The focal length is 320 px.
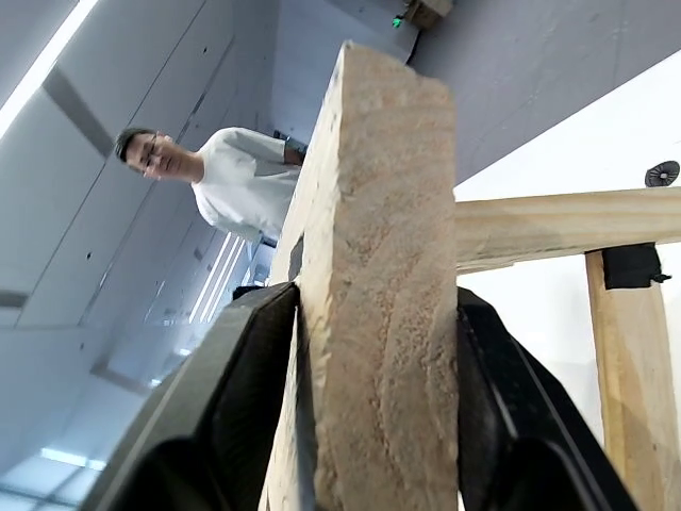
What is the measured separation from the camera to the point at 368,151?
82 millimetres

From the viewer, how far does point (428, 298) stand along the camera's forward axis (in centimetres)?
7.4

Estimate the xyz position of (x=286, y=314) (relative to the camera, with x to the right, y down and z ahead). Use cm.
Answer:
(-1.8, 1.1, 8.6)

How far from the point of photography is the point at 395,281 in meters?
0.074

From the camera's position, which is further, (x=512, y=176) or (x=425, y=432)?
(x=512, y=176)

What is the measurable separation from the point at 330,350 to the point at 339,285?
0.046 feet

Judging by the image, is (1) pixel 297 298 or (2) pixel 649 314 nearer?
(1) pixel 297 298

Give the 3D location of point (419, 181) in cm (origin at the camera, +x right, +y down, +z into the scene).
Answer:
(1.7, -2.3, 8.2)

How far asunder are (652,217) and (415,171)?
111 millimetres

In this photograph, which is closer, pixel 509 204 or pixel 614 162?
pixel 509 204

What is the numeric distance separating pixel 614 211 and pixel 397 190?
9.9cm

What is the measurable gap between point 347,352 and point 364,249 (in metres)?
0.023

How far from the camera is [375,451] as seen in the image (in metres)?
0.065

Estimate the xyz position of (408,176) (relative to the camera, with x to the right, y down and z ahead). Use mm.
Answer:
(14, -24, 82)

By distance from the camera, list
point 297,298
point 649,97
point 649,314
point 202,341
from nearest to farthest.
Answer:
point 202,341 → point 297,298 → point 649,314 → point 649,97

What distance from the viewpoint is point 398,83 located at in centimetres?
9.0

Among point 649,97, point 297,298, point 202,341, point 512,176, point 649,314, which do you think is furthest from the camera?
point 512,176

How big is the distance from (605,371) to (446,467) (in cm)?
10.7

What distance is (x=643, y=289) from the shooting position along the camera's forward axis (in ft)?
0.472

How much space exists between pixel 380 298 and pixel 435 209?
0.089 feet

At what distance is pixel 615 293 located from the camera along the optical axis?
5.47 inches

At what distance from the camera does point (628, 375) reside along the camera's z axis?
0.131m

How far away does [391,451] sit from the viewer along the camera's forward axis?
65 millimetres
